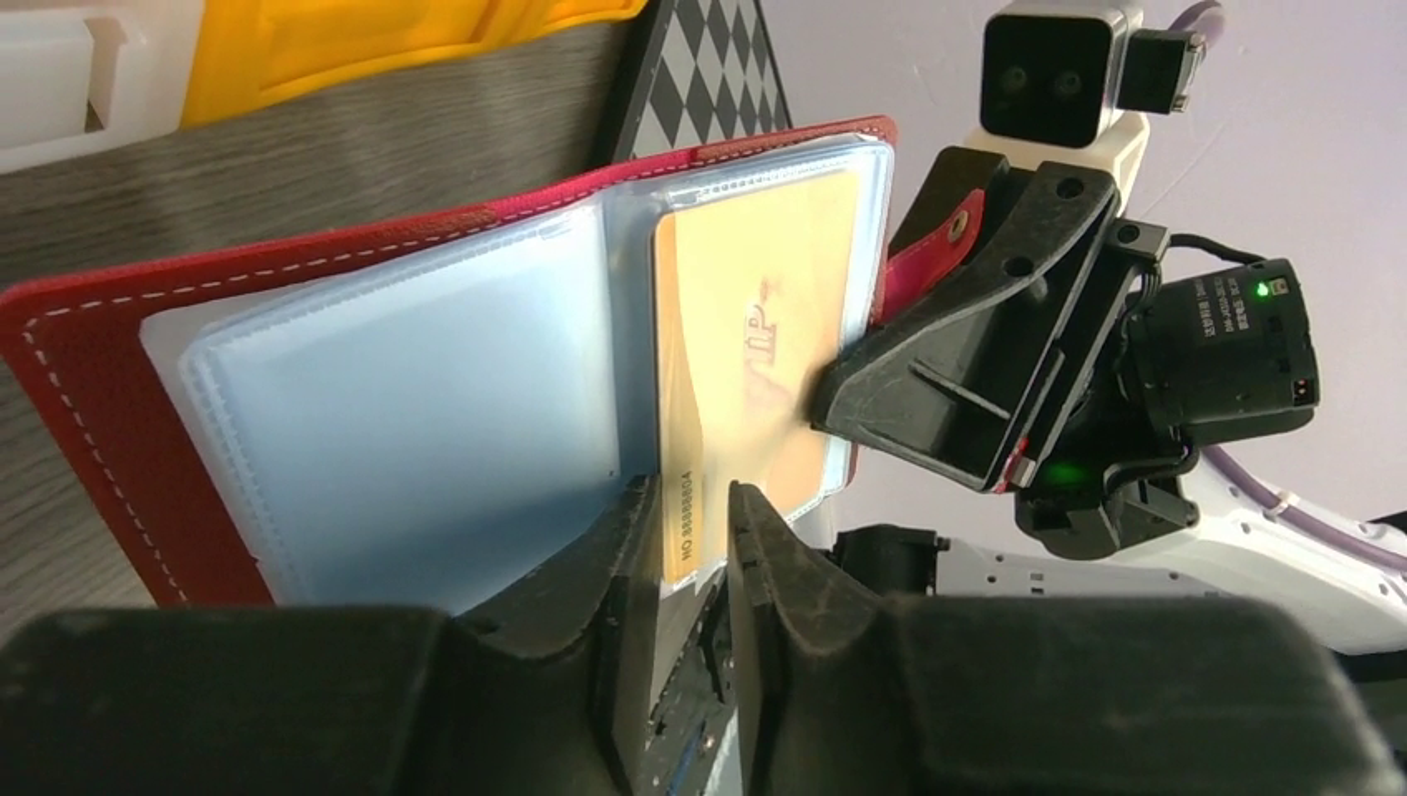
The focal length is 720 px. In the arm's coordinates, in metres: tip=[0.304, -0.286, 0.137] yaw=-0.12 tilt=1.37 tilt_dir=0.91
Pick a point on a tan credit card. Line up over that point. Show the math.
Tan credit card: pixel (749, 249)
Where the gripper would land: (688, 488)
Error right in the image ≈ -0.013 m (as if seen from straight overhead; perspective puts the point's pixel right of the landing spot)
Error up in the image ≈ 0.045 m
Image right, in the arm's axes = (cos(yaw), sin(yaw)) = (cos(-0.12), sin(-0.12)) = (0.993, -0.120)
Image up, in the arm's axes = (-sin(yaw), cos(yaw)) = (0.120, 0.993)
Move = error right × image right + error up × image up = -0.013 × (0.993, -0.120) + 0.045 × (0.120, 0.993) = (-0.008, 0.046) m
Target = tip + move = (0.304, -0.286) + (-0.008, 0.046) = (0.296, -0.240) m
Distance to move = √((-0.008)² + 0.046²) = 0.047 m
Lined up before moving (within 0.02 m)? 0.047 ≥ 0.02, so no
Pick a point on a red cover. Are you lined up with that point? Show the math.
Red cover: pixel (70, 315)
Where the gripper would land: (688, 488)
Error right in the image ≈ -0.095 m
Error up in the image ≈ 0.017 m
Image right, in the arm's axes = (cos(yaw), sin(yaw)) = (cos(-0.12), sin(-0.12)) = (0.993, -0.120)
Image up, in the arm's axes = (-sin(yaw), cos(yaw)) = (0.120, 0.993)
Move = error right × image right + error up × image up = -0.095 × (0.993, -0.120) + 0.017 × (0.120, 0.993) = (-0.092, 0.028) m
Target = tip + move = (0.304, -0.286) + (-0.092, 0.028) = (0.212, -0.258) m
Distance to move = √((-0.092)² + 0.028²) = 0.096 m
Lined up (within 0.02 m)? 0.096 ≥ 0.02, so no
